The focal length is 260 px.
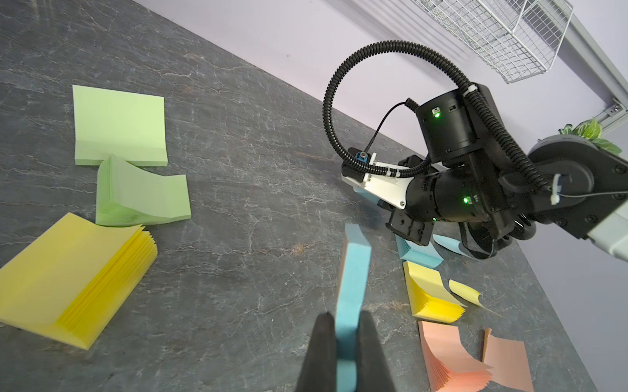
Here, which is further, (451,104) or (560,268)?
(560,268)

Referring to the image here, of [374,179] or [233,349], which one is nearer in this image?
[233,349]

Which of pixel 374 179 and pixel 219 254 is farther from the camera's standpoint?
pixel 374 179

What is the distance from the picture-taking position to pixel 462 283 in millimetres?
470

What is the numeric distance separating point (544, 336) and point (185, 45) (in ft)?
2.855

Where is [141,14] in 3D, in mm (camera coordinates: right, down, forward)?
(-286, -286, 445)

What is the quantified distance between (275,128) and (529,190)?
36.6cm

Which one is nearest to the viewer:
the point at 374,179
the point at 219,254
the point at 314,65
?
the point at 219,254

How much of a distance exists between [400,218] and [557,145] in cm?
17.4

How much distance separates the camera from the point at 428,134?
0.250 metres

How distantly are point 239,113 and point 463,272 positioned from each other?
1.636ft

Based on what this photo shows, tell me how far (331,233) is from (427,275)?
7.06 inches

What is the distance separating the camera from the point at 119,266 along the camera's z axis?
8.43 inches

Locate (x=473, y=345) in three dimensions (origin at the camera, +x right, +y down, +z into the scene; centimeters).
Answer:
(25.2, 22.1, 39.7)

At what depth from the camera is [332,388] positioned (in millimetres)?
67

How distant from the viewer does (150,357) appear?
22.4 cm

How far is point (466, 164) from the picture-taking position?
0.784ft

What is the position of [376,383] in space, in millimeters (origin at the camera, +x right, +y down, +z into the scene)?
(16, 43, 65)

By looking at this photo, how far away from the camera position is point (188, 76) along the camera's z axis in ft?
1.368

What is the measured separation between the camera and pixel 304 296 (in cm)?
31.0

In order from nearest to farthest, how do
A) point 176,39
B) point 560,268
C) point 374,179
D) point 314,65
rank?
point 374,179 → point 176,39 → point 314,65 → point 560,268

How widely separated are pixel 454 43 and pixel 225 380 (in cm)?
67.0

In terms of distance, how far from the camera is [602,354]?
51.8 cm
